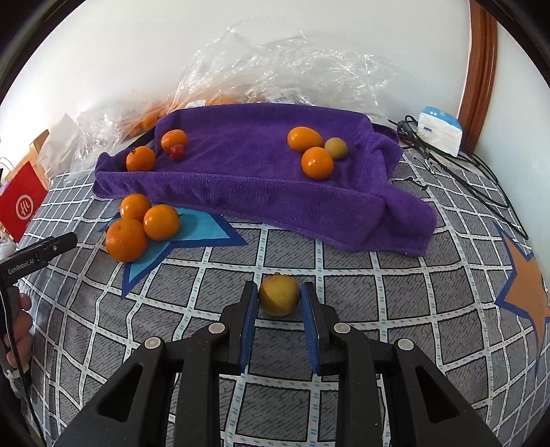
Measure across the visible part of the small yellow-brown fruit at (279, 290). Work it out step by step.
Real size ≈ 2.5 cm
Opposite edges: (279, 274), (279, 316)
Size in the image = 316 − 274 = 42 px
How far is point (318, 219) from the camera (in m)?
0.15
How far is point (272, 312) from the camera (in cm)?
11.5
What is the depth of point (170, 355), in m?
0.06
